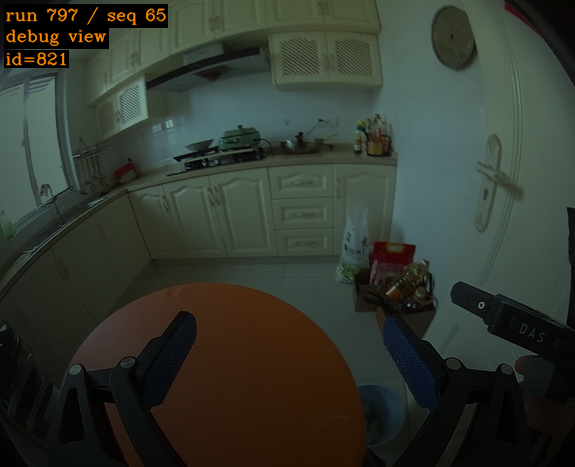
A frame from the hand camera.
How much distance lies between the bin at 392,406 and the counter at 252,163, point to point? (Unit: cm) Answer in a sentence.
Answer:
The straight-line distance between the bin at 392,406 and the counter at 252,163 is 139 cm.
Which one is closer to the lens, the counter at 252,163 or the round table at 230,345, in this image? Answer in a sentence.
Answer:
Comparing the counter at 252,163 and the round table at 230,345, the smaller distance from the camera belongs to the round table.
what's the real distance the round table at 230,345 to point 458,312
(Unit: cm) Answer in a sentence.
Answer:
Taking depth into account, the round table at 230,345 and point 458,312 are 60 cm apart.
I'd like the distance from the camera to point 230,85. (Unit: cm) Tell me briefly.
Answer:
The depth at point 230,85 is 145 cm.
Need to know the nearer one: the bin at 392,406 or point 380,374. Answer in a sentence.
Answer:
Between point 380,374 and the bin at 392,406, the nearer to the camera turns out to be the bin at 392,406.
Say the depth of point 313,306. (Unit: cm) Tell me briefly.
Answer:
The camera's distance to point 313,306 comes out to 123 cm.
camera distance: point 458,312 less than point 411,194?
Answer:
Yes
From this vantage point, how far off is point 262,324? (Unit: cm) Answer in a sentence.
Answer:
The estimated depth of point 262,324 from the camera is 28 cm.
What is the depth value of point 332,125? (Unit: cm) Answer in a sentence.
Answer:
Relative to the camera, point 332,125 sits at a depth of 159 cm.
